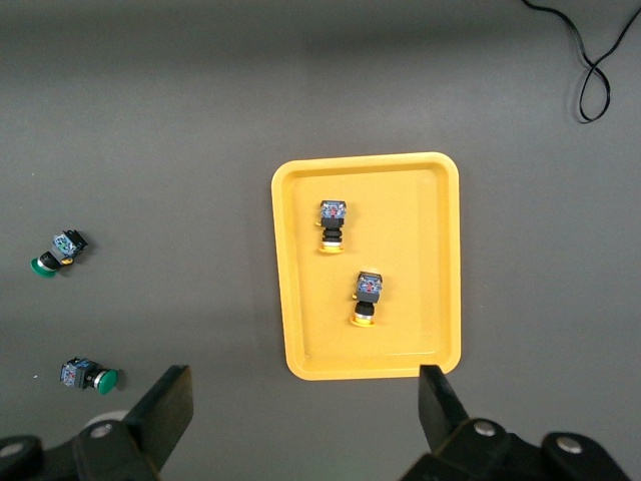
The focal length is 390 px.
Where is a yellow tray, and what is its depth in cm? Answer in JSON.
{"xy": [399, 229], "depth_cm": 58.4}
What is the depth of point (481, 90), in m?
0.550
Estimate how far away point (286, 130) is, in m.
0.575
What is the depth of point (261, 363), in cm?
63.4
